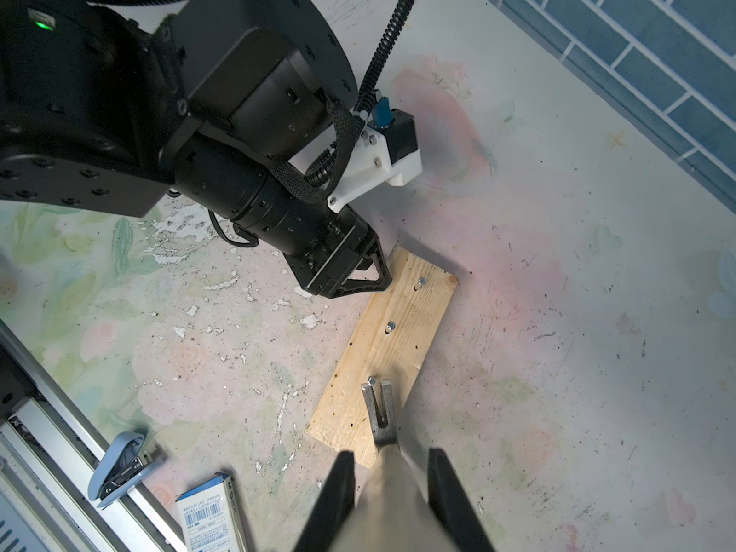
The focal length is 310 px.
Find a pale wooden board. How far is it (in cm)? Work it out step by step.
Position in the image: (384, 355)
Endpoints: (349, 340), (417, 374)
Apparent span = √((417 − 349)² + (374 − 340)²) = 76 px
Real span ≈ 7.7 cm
Distance from the camera = focal length × real span / apparent span = 310 × 7.7 / 76 = 31.4 cm
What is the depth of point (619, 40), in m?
0.405
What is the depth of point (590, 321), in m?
0.382
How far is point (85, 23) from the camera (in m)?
0.126
